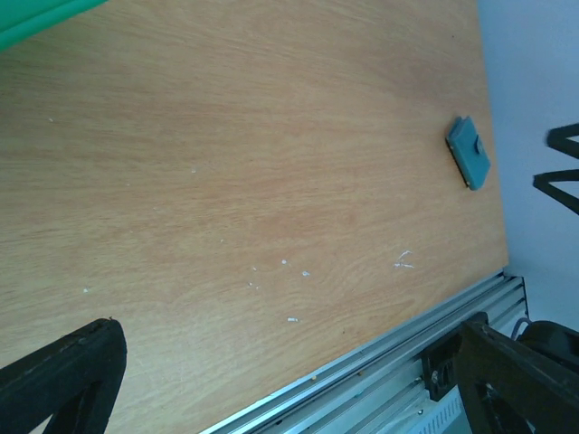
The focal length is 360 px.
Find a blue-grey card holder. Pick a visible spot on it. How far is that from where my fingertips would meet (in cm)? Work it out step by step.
Where the fingertips would meet: at (289, 339), depth ≈ 9.5 cm
Blue-grey card holder: at (469, 152), depth ≈ 57.3 cm
Ahead = object depth − fingertip depth = 57.3 − 9.5 = 47.8 cm
Right of the fingertips ≈ 29.8 cm
Down from the fingertips ≈ -13.5 cm
Distance = √(ahead² + right² + down²) = √(47.8² + 29.8² + (-13.5)²) = 57.9 cm
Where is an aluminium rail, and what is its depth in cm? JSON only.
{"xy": [398, 363], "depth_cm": 43.6}
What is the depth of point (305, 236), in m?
0.353
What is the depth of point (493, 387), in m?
0.077
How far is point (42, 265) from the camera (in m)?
0.214
